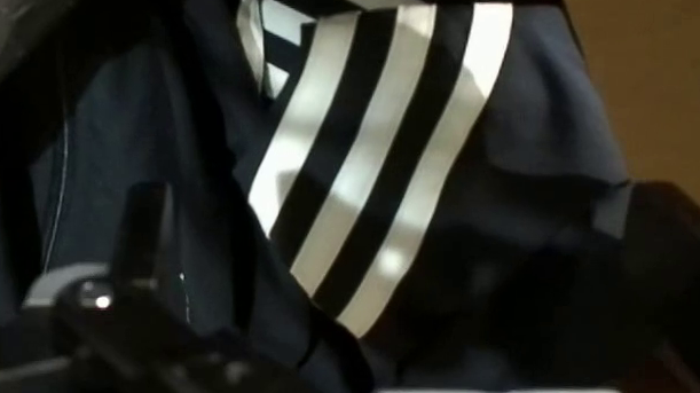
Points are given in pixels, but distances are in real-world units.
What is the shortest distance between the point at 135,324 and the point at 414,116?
12.3 cm

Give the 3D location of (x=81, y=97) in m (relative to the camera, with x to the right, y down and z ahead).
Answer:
(-0.084, -0.031, 0.254)

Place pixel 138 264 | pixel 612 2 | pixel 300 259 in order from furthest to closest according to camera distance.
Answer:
pixel 300 259 → pixel 612 2 → pixel 138 264

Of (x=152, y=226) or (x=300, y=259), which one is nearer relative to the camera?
(x=152, y=226)

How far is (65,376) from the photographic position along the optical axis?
0.360 feet

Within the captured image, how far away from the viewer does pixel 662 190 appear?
0.522 ft

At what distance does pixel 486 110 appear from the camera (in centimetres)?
22.1

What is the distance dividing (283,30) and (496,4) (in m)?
0.070

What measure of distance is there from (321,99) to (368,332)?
0.080m

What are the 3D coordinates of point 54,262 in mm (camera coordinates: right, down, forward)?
(-105, 24, 291)

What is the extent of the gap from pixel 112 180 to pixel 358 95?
100 millimetres

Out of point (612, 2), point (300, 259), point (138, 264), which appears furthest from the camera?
point (300, 259)

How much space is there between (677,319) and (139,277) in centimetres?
9.1

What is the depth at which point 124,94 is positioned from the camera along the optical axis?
0.250 meters

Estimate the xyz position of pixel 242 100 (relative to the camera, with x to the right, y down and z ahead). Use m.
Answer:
(-0.033, -0.030, 0.255)

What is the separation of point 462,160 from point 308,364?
10.9 centimetres

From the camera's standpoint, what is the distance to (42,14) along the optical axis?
0.197 meters

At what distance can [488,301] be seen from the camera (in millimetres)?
249

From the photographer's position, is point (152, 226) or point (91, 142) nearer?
point (152, 226)

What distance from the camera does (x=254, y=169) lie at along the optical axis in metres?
0.222

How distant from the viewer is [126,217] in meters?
0.138

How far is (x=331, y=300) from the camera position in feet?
0.808

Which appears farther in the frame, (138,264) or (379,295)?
(379,295)
